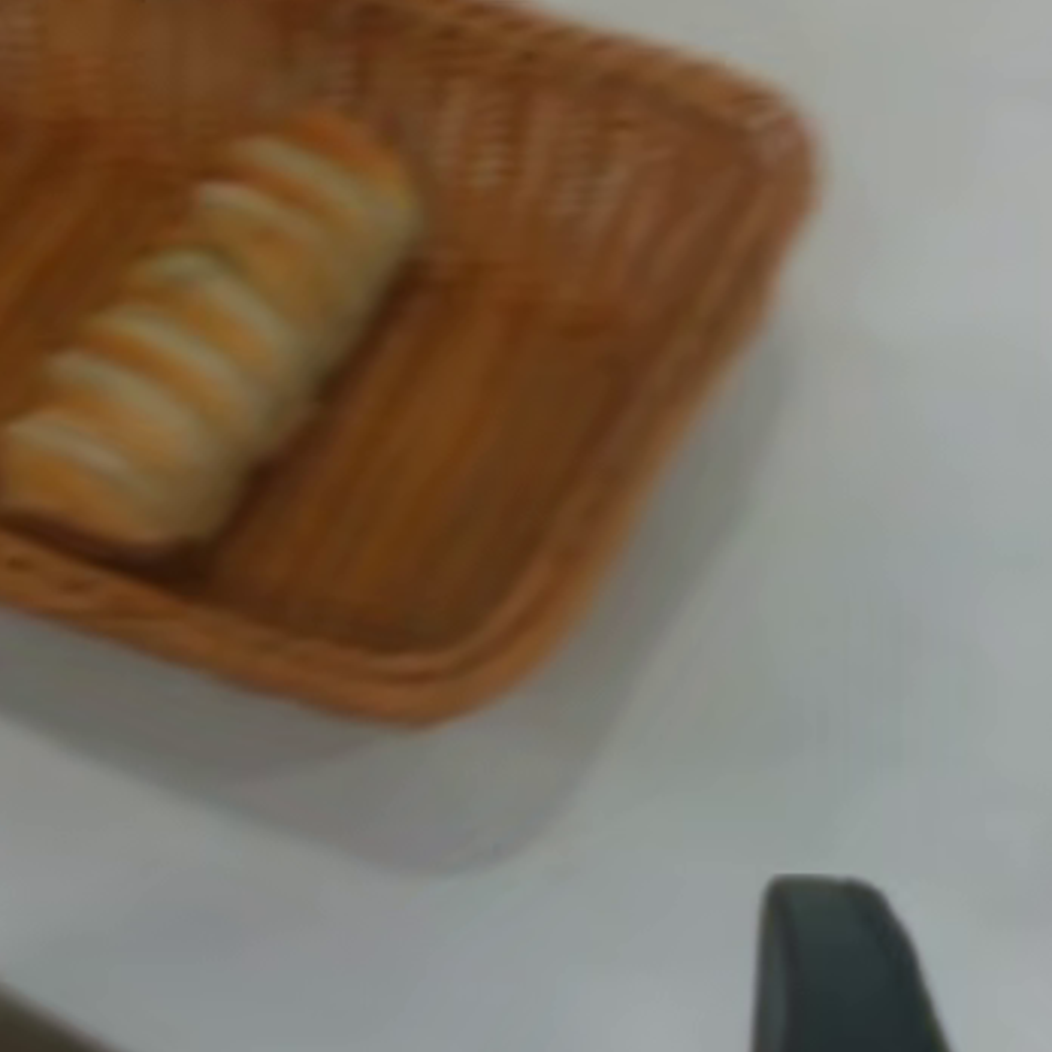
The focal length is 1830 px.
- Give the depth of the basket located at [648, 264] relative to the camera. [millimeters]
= 502
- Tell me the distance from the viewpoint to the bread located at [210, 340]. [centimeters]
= 47.1
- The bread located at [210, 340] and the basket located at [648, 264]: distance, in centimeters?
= 12.3
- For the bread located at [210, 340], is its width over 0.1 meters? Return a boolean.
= false
